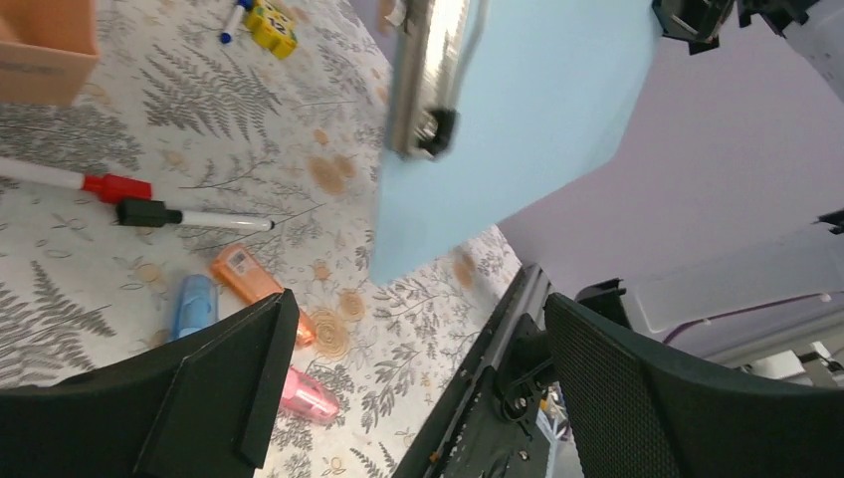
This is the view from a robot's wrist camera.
> How far ahead of the fingertips is the metal clip @ <432, 65>, measured along the gripper's pointing direction?
5.1 cm
> How far ahead of the fingertips is the blue clipboard @ <563, 54>, measured along the gripper's pointing direction?
13.2 cm
> How far ahead of the fingertips is the white pen @ <141, 213>, measured along the gripper's pointing direction?
8.7 cm
> How far ahead of the fingertips is the orange marker @ <238, 271>, measured along the gripper's pointing direction?
8.0 cm
> Would you say the blue clipboard @ <563, 54> is left or right of the gripper?
Right
